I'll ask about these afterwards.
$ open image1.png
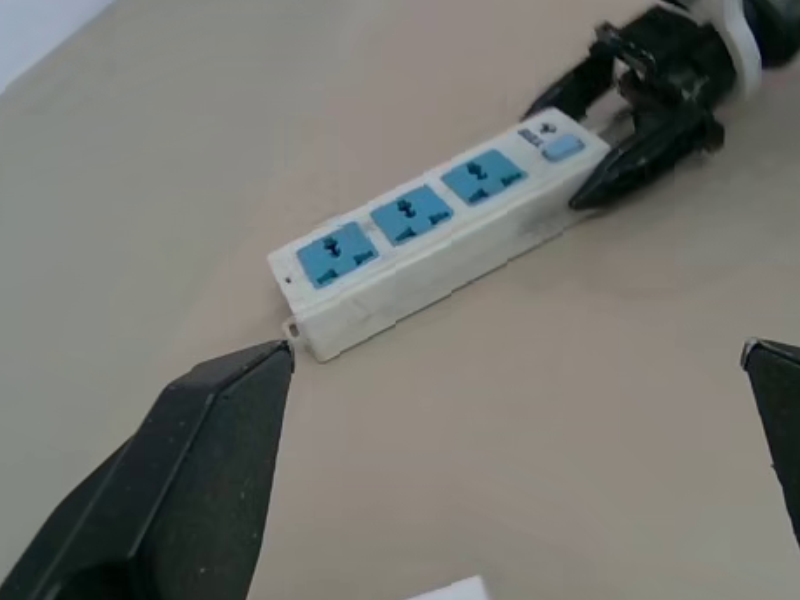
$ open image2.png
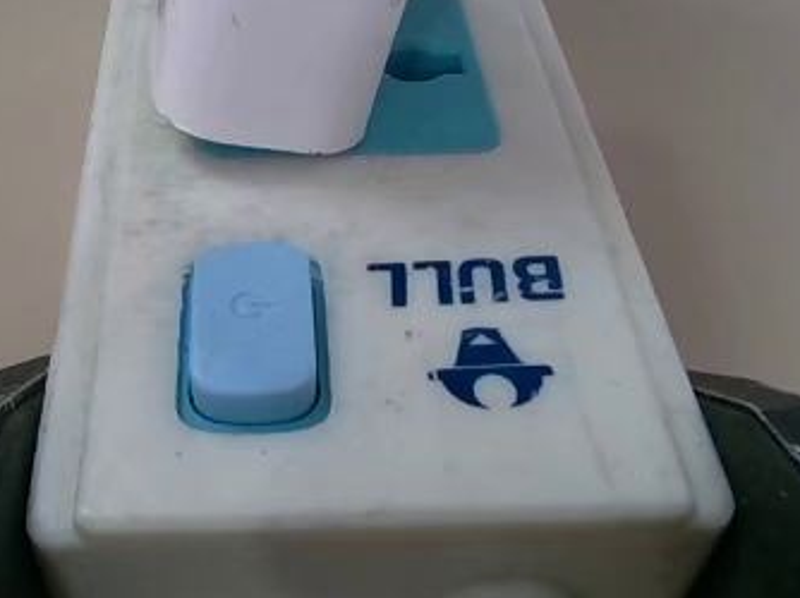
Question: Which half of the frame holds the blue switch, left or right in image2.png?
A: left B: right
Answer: A

